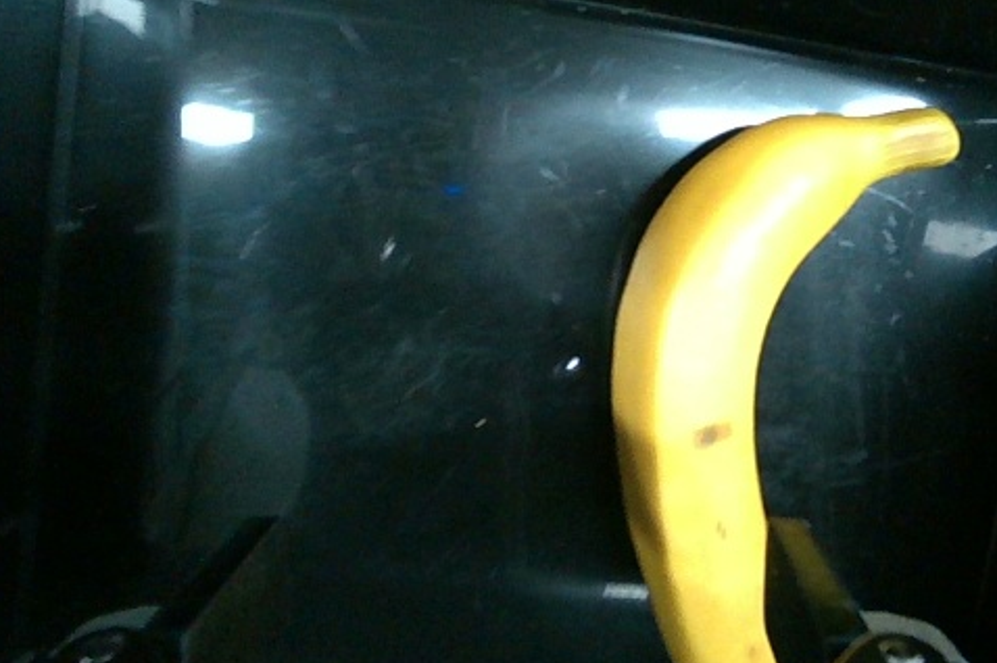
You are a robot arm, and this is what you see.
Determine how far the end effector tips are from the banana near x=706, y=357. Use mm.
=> 70 mm
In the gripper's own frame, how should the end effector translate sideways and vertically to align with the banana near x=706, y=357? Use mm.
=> 43 mm right and 34 mm up
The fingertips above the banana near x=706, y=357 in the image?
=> no
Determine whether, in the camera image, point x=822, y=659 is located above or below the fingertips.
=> below
